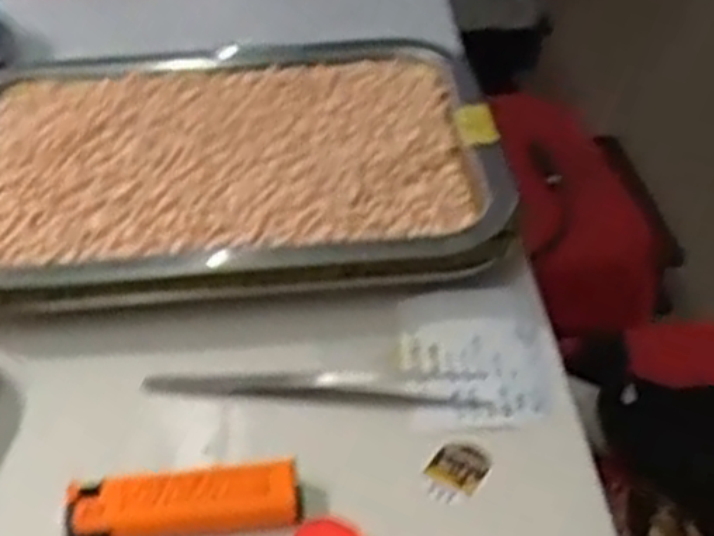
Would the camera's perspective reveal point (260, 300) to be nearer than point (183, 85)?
Yes

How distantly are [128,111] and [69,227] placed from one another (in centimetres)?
9.4

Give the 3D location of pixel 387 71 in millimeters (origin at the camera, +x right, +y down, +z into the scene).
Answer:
(16, -102, 562)

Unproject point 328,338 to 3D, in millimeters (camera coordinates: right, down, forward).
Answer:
(-12, 29, 446)

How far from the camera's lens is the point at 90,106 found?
54.7cm

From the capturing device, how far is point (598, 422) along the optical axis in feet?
2.280

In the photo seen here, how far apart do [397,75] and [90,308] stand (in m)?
0.210

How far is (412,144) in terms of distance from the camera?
20.05 inches

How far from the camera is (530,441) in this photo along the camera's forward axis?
1.331ft

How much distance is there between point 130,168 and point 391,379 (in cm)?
17.0

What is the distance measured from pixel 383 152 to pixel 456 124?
0.133 feet

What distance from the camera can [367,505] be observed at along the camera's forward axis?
0.387 m

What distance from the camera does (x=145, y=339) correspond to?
44.5 cm

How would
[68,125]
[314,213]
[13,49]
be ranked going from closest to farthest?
1. [314,213]
2. [68,125]
3. [13,49]

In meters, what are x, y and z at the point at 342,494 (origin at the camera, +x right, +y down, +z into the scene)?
(-0.005, 0.081, 0.389)

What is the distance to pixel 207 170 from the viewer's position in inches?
19.54

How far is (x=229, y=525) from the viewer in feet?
1.219

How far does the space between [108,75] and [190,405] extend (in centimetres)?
23.6

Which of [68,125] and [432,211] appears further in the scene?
[68,125]

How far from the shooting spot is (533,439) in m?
0.406

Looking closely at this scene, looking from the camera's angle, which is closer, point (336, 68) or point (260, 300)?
point (260, 300)

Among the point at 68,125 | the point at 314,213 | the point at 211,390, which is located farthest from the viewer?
the point at 68,125

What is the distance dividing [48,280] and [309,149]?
140 mm
